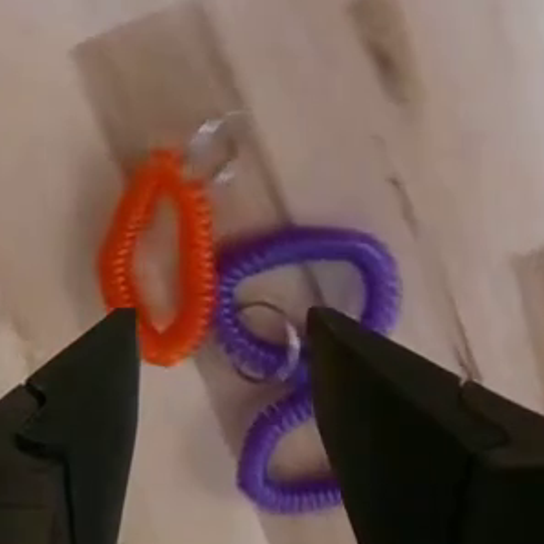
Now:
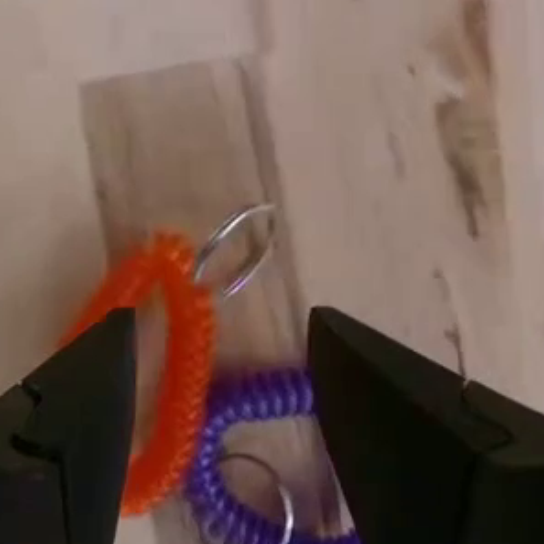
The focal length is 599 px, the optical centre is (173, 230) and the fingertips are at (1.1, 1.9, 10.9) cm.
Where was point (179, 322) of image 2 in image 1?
[183, 214]
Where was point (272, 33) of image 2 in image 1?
out of view
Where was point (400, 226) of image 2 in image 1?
[339, 106]
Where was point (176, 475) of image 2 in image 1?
[205, 324]
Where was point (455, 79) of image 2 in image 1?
out of view
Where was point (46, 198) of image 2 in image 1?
[63, 146]
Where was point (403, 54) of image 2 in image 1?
out of view
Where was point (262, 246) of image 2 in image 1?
[237, 142]
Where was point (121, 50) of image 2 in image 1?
[97, 13]
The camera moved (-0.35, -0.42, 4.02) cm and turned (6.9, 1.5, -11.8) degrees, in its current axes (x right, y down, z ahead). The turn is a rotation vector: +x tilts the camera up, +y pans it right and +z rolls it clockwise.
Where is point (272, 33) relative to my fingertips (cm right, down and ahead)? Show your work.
Same point in image 1: out of view, so can't triangulate
Depth by eye ~ 12.7 cm
Right of the camera = (x - centre x) * depth / focal length = (272 - 173) * 12.7 / 599 = 2.1 cm
Down from the camera = (y - centre y) * depth / focal length = (33 - 230) * 12.7 / 599 = -4.2 cm
Offset = (right, down, depth) - fingertips = (2.1, -4.2, 12.7) - (1.1, 1.9, 10.9) = (1.0, -6.1, 1.8) cm
Between the fingers? no
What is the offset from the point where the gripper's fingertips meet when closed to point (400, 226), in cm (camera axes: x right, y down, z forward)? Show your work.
Same point in image 1: (339, 106)
Lens distortion: small
Corrected for the turn = (339, 106) rotated by (-6.9, -1.5, 11.8) degrees = (334, 214)
Disparity in x = 334 - 400 = -66 px
Pixels from centre = 334 - 173 = 161 px
Depth = (focal length * move right - pixels from centre * move ahead) / disparity = (599 * (-0.35) - 161 * 4.02) / (-66) = (-209.65 - 647.22) / (-66) = -856.87 / (-66) = 13.0 cm
Right of the camera = (x - centre x) * depth / focal length = (400 - 173) * 13.0 / 599 = 4.9 cm
Down from the camera = (y - centre y) * depth / focal length = (226 - 230) * 13.0 / 599 = -0.1 cm
Offset = (right, down, depth) - fingertips = (4.9, -0.1, 13.0) - (1.1, 1.9, 10.9) = (3.8, -2.0, 2.1) cm
Between the fingers? no
